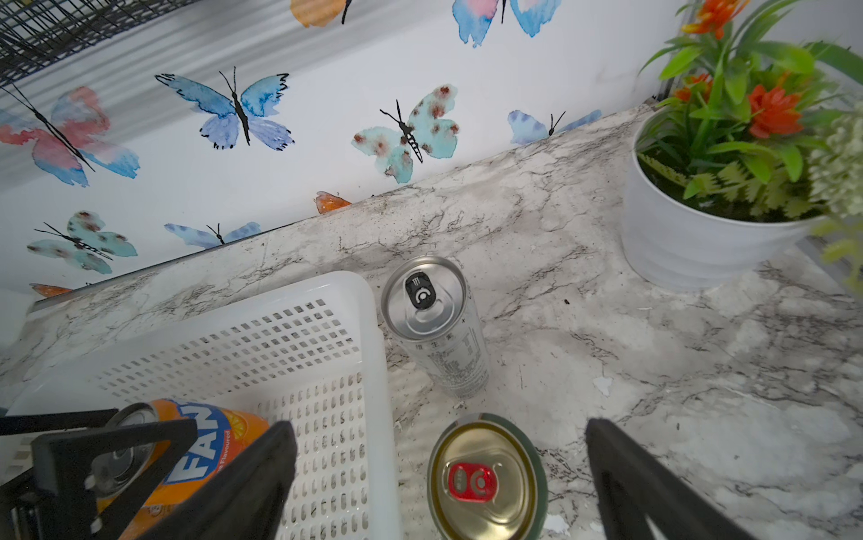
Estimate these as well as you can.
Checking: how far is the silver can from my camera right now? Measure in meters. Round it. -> 0.18 m
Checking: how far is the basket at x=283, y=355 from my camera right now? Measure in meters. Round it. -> 0.30 m
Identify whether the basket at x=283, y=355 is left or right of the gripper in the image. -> Left
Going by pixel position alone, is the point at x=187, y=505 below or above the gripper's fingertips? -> Below
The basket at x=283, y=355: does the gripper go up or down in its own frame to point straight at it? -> Down
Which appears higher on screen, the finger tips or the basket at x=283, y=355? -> The basket at x=283, y=355
